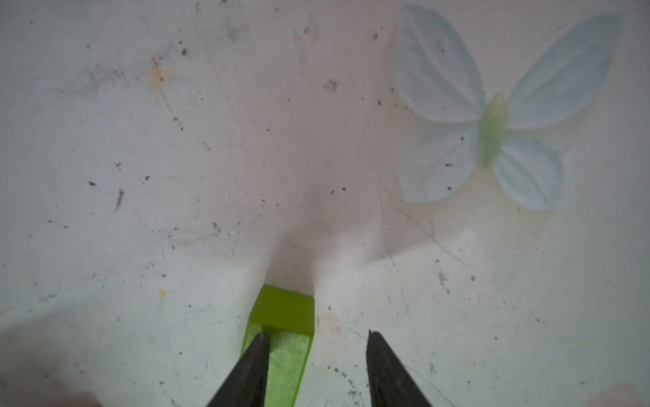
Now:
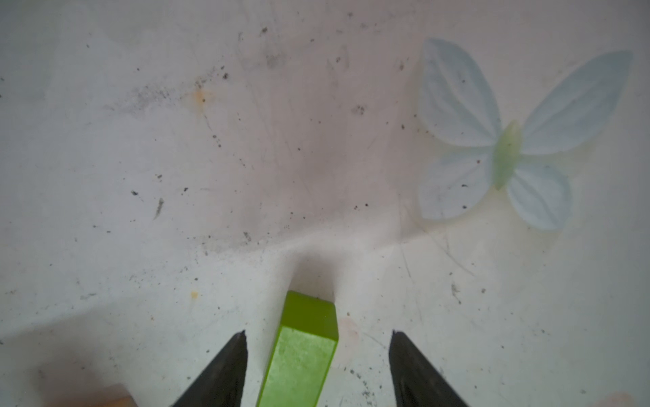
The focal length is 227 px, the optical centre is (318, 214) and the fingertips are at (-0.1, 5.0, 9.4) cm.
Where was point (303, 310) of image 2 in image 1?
[279, 305]
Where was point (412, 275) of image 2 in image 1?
[396, 264]
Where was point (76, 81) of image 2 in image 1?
[20, 61]
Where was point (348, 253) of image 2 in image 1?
[326, 242]
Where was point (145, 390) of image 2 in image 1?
[115, 398]
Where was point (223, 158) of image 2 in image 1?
[186, 142]
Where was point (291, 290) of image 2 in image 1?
[267, 285]
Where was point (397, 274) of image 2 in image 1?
[380, 263]
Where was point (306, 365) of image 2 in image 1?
[279, 364]
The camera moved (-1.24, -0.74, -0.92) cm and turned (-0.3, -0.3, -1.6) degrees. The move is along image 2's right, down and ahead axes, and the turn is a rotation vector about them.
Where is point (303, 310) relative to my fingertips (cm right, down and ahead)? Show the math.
Match in image 1: (279, 305)
Lens distortion: small
Corrected for the turn = (279, 305) rotated by (0.3, 0.3, 1.6) degrees = (278, 302)
Disparity in x = 278 - 303 = -25 px
Pixels from centre = 278 - 318 = -40 px
Depth = (focal length * move right - pixels from centre * move ahead) / disparity = (227 * (-1.24) - (-40) * (-0.92)) / (-25) = (-281.48 - 36.8) / (-25) = -318.28 / (-25) = 12.7 cm
Right of the camera ≈ -0.9 cm
Down from the camera ≈ 5.0 cm
From the fingertips = (right, down, depth) - fingertips = (-0.9, 5.0, 12.7) - (-0.1, 5.0, 9.4) = (-0.8, 0.0, 3.3) cm
Would closing now pinch that exact spot? no
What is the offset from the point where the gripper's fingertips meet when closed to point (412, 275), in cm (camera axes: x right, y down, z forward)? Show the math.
Match in image 1: (396, 264)
Lens distortion: small
Corrected for the turn = (396, 264) rotated by (0.3, 0.3, 1.6) degrees = (396, 265)
Disparity in x = 396 - 412 = -16 px
Pixels from centre = 396 - 318 = 78 px
Depth = (focal length * move right - pixels from centre * move ahead) / disparity = (227 * (-1.24) - 78 * (-0.92)) / (-16) = (-281.48 - (-71.76)) / (-16) = -209.72 / (-16) = 13.1 cm
Right of the camera ≈ 5.4 cm
Down from the camera ≈ 3.3 cm
From the fingertips = (right, down, depth) - fingertips = (5.4, 3.3, 13.1) - (-0.1, 5.0, 9.4) = (5.5, -1.7, 3.7) cm
Would closing now pinch that exact spot? no
